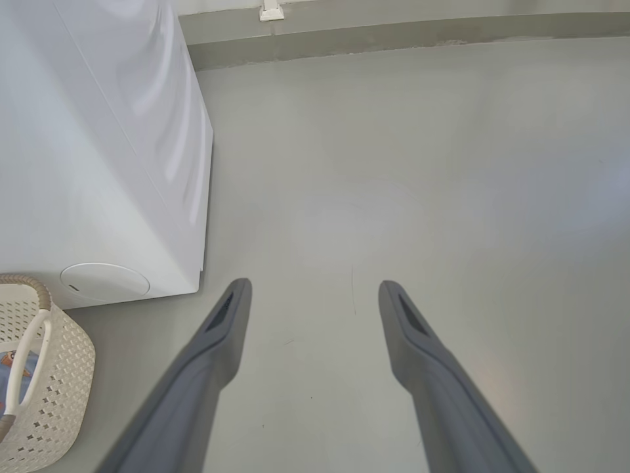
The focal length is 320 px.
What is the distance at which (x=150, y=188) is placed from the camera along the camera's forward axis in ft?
1.14

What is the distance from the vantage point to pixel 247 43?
0.83m

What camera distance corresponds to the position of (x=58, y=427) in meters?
0.32

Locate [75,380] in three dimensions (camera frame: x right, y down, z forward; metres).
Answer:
(-0.277, 0.168, 0.357)

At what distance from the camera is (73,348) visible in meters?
0.37

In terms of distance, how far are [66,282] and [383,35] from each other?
0.92 metres

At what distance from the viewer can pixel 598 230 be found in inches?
18.95

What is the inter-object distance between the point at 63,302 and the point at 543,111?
94.5 cm

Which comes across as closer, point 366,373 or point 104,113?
point 104,113

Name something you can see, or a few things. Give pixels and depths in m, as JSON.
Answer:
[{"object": "round cover", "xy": [104, 282], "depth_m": 0.410}, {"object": "wall skirting", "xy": [442, 39], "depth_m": 0.894}, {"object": "basket", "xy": [62, 355], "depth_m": 0.343}]

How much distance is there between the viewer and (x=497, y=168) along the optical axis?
1.903ft

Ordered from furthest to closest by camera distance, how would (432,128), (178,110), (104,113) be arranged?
1. (432,128)
2. (178,110)
3. (104,113)

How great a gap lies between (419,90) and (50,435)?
0.88 metres

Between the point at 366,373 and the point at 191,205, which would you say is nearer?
the point at 366,373

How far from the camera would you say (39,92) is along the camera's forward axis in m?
0.21

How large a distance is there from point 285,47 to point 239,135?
1.096 feet

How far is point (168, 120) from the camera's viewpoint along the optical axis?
42.0cm

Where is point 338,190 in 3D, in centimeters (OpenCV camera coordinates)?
(4.5, -8.1, 57.5)
